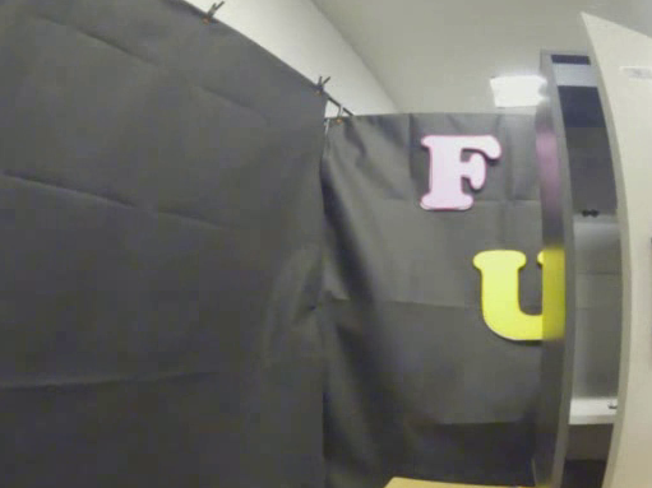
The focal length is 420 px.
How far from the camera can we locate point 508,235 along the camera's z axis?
1.33m

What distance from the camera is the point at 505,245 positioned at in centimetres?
131.3

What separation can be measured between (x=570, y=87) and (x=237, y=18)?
1.96m

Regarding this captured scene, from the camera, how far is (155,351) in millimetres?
829

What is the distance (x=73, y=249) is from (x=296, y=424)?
85.2 centimetres

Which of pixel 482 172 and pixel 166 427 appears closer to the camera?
pixel 166 427

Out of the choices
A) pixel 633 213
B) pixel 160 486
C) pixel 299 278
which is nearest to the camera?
pixel 633 213

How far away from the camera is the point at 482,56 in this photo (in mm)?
2987

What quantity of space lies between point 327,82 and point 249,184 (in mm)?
873

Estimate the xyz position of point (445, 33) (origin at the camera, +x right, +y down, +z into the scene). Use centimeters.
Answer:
(86.8, -198.4, 282.4)

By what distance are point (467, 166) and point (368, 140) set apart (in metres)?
0.42

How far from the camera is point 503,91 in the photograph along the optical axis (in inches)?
124.75

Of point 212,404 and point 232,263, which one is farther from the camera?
point 232,263

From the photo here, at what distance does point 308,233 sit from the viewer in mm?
1420

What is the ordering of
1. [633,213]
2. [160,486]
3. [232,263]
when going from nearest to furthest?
[633,213]
[160,486]
[232,263]

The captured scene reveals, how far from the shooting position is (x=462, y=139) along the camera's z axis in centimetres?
152.5

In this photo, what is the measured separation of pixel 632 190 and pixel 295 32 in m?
2.61

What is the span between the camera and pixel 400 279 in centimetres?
134.4

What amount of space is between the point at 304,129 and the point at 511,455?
1.47 metres

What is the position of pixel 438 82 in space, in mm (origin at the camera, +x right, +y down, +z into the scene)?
(991, -1787, 3520)

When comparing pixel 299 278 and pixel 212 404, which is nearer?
pixel 212 404

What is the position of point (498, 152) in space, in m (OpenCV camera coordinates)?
(0.654, -0.424, 1.456)

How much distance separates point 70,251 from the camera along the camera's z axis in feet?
2.33
